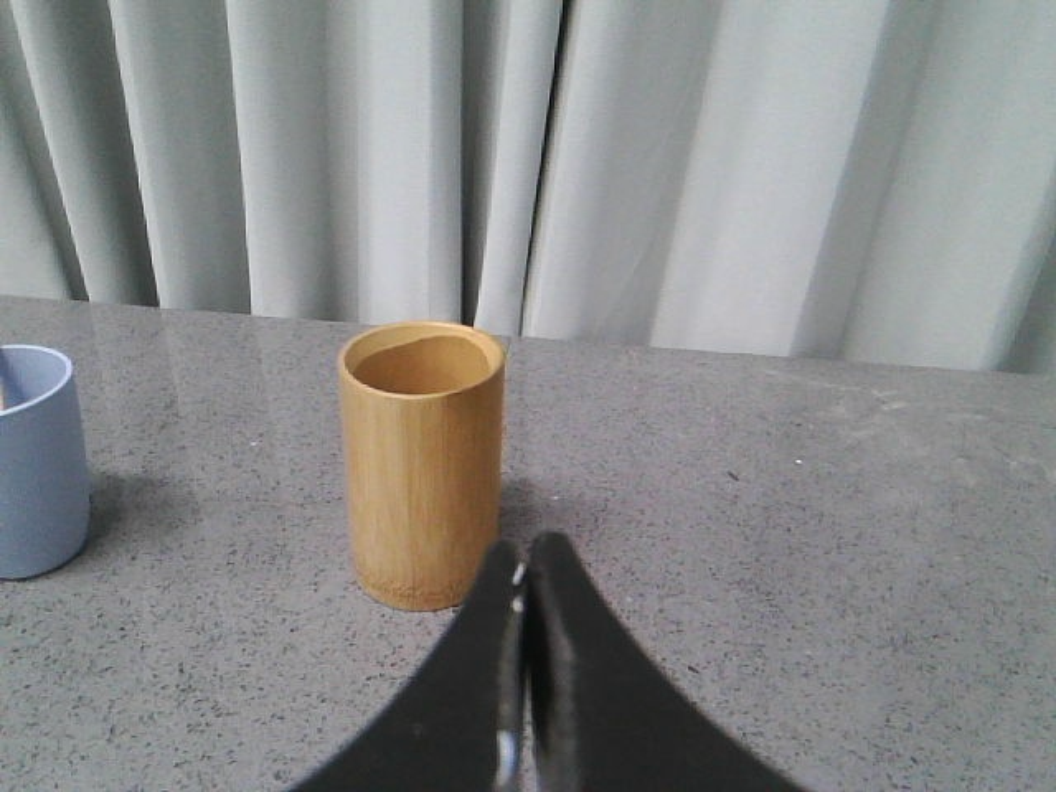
1. To look directly at the blue cup, should a person facing the camera head-on turn right or left?
Right.
2. Suppose a toy car drives from the blue cup straight to the photo's right side. Does it have to cross the middle of the photo?
Yes.
